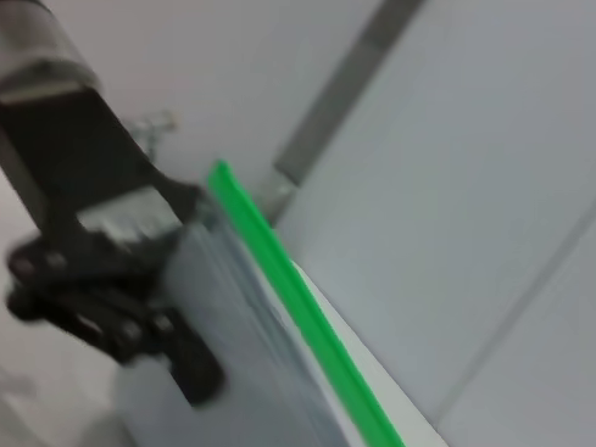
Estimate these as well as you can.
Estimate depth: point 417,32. The camera sees point 417,32 at a depth of 35 inches.
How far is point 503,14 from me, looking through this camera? Relative to the camera, point 503,14 sits at a depth of 31 inches.
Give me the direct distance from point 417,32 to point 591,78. The distance of point 417,32 from point 591,78 is about 10 inches.
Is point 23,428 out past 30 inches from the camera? No
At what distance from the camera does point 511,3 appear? Seen from the camera, point 511,3 lies at a depth of 31 inches.
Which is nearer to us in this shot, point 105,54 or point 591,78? Between point 105,54 and point 591,78, the one closer to the camera is point 591,78.
